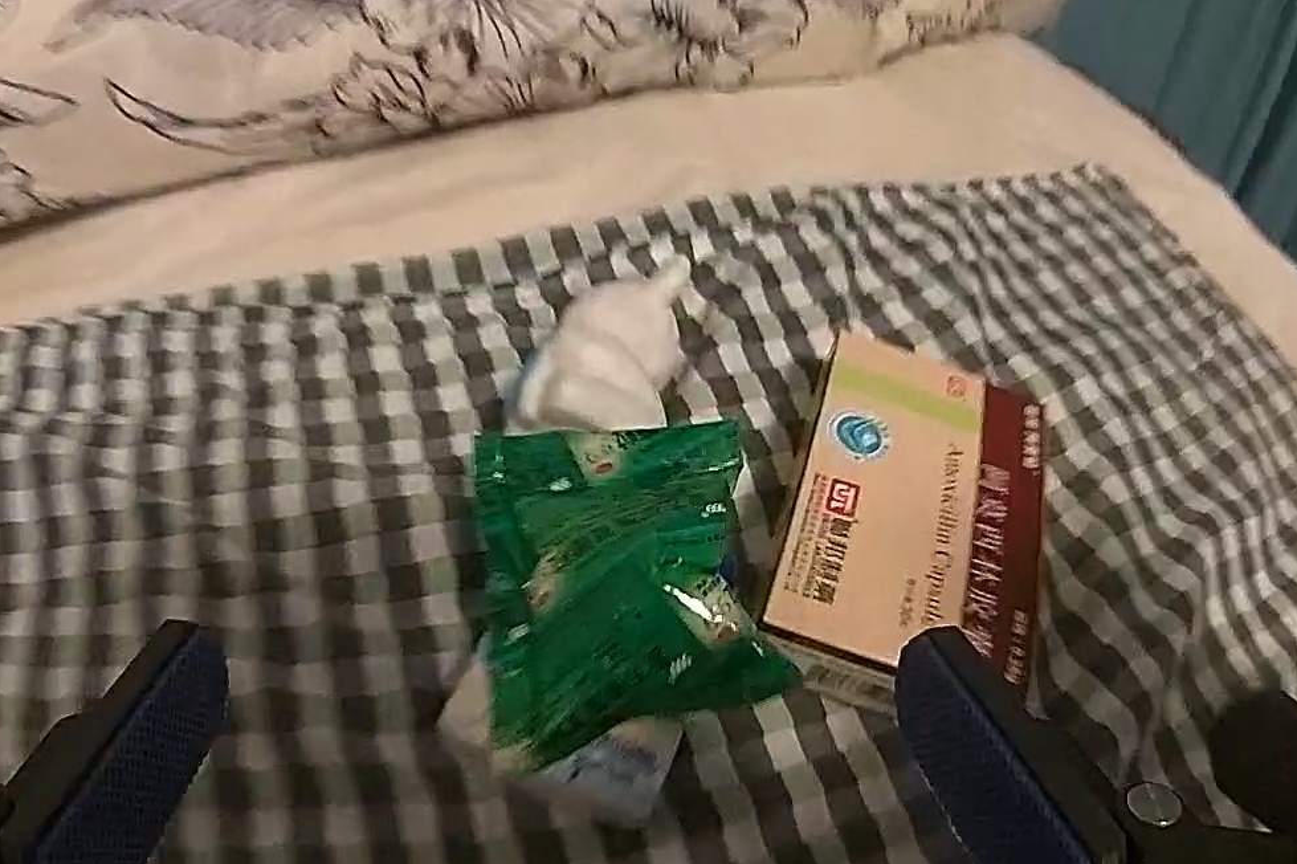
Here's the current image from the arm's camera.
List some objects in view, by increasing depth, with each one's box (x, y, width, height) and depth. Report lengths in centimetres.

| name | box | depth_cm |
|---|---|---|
| green plastic packet | [476, 421, 324, 348] | 16.7 |
| cardboard box | [762, 333, 283, 377] | 20.1 |
| white plastic bottle | [509, 258, 181, 174] | 22.3 |

